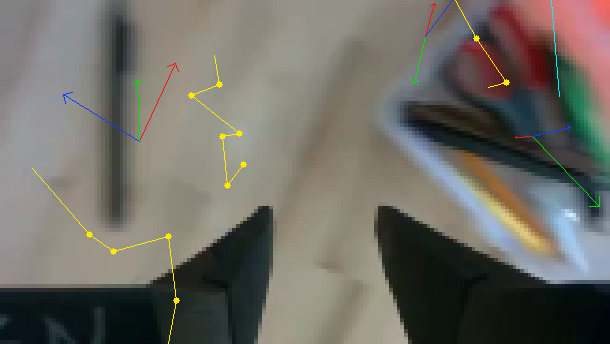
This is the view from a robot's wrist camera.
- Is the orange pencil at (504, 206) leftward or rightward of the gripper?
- right
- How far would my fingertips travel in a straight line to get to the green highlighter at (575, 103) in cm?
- 19.5 cm
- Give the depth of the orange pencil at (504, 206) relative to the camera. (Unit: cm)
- 20.8 cm
